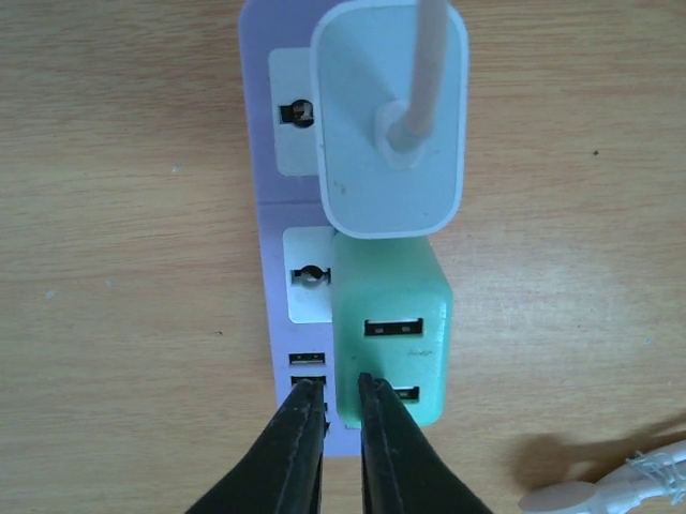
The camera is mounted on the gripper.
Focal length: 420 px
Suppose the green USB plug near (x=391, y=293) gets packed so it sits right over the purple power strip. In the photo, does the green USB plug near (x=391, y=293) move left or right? Left.
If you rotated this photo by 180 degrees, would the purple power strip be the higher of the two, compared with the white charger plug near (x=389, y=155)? No.
